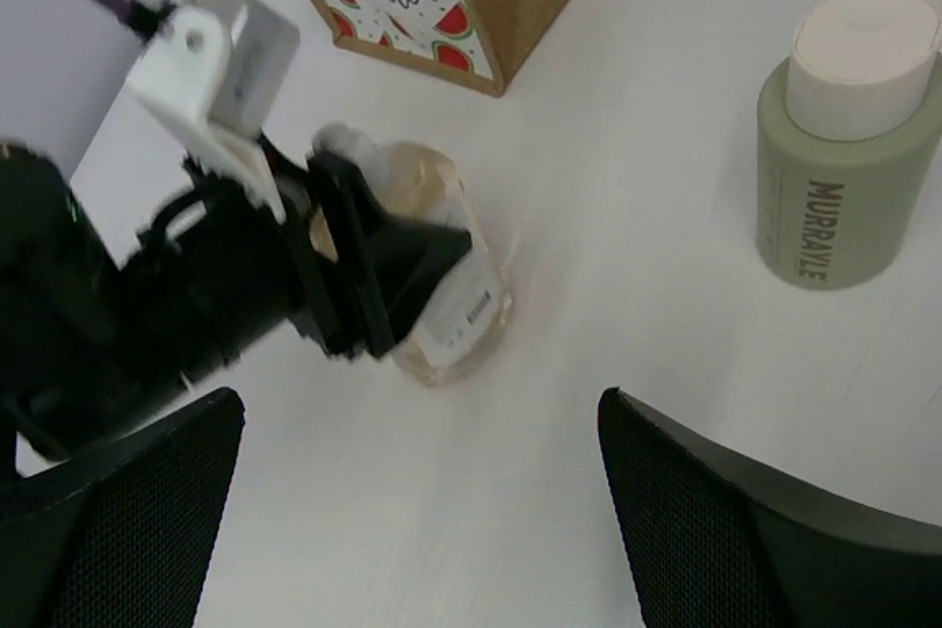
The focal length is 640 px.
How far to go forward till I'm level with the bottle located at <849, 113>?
I'd say 13 centimetres.
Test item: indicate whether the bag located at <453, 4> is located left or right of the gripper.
I'm going with right.
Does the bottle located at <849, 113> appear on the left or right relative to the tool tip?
Should be right.
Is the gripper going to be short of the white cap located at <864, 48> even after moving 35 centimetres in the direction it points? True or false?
False.
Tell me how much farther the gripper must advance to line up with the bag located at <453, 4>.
Roughly 38 centimetres ahead of the tips.
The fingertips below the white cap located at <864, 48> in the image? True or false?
True.
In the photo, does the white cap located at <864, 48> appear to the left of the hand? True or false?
False.
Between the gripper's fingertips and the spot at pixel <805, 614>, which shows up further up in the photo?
The gripper's fingertips are further up in the photo.
